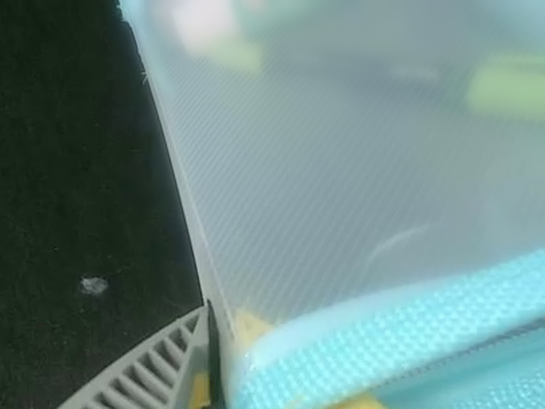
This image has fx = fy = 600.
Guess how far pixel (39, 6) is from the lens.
12.7 in.
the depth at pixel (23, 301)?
12.2 in.
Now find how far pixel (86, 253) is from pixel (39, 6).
5.1 in.
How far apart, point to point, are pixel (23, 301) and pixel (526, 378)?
10.4 in.
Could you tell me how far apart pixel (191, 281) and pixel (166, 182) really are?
2.0 in.
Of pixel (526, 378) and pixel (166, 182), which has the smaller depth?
Pixel (526, 378).
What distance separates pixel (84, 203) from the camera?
12.1 in.
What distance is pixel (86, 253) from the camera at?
12.0 in.
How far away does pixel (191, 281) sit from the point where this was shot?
11.5 in.
